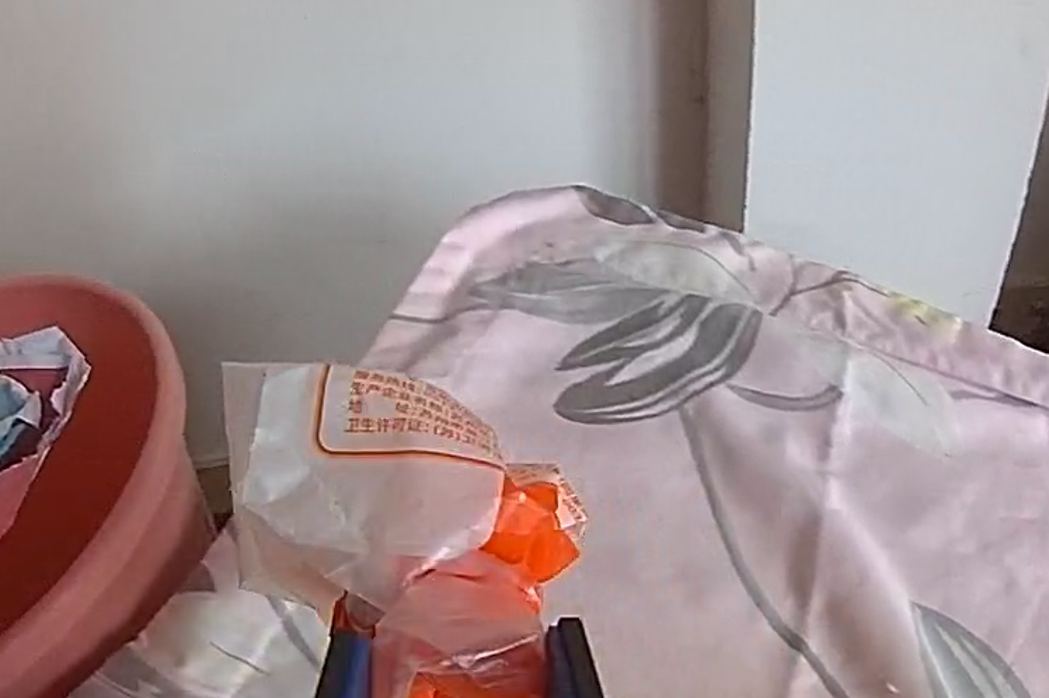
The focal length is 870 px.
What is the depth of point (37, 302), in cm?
34.6
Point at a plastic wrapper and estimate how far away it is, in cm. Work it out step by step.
Pixel: (383, 506)
Edge pixels: (301, 599), (552, 465)
Size in pixels = √((552 − 301)² + (599 − 465)²) = 285 px
Physical size ≈ 4.5 cm
Depth = focal length × physical size ÷ size in pixels = 870 × 4.5 ÷ 285 = 13.7 cm
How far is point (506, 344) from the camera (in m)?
0.324
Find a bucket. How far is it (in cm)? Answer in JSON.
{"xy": [111, 531], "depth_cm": 23.4}
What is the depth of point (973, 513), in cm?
24.3
